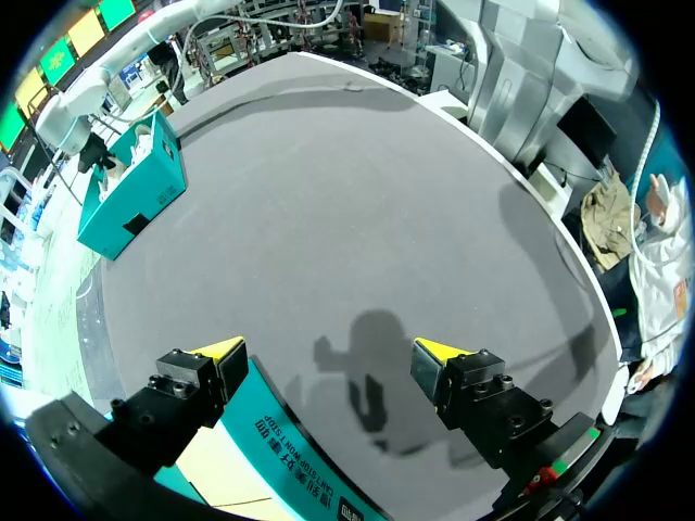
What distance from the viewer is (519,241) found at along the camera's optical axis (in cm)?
32.5

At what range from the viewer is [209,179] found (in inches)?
16.76

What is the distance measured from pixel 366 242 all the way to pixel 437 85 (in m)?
1.216

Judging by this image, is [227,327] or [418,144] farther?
[418,144]

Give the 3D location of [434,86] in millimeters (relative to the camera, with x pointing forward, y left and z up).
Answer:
(934, -530, 974)

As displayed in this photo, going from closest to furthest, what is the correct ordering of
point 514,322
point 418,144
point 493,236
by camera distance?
point 514,322, point 493,236, point 418,144

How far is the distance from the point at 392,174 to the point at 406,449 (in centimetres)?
44.9

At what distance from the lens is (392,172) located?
0.391m

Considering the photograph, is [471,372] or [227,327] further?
[227,327]

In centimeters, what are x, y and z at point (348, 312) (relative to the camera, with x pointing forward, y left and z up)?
(30.8, -1.0, -7.1)

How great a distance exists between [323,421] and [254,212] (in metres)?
0.352

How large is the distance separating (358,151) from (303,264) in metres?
0.250

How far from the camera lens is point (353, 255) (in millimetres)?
337

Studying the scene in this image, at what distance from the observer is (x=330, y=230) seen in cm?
35.5

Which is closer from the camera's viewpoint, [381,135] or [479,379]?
[479,379]

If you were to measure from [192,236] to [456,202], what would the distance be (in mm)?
491

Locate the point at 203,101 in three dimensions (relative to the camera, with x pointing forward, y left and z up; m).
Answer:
(0.613, 0.530, 0.615)

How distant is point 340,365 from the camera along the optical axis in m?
0.283

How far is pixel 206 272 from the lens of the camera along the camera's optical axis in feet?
1.131

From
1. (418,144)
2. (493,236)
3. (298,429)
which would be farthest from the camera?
(418,144)

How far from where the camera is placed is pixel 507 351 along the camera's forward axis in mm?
263

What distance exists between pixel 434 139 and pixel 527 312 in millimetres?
391

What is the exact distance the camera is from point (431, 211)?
1.167ft
